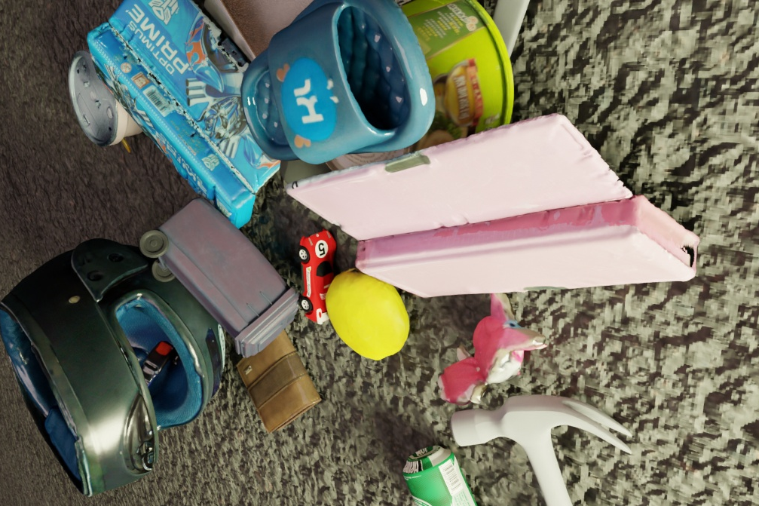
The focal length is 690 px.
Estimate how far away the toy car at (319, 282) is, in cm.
69.5
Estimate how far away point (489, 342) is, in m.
0.541
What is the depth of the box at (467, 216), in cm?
47.4
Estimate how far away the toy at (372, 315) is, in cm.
66.2
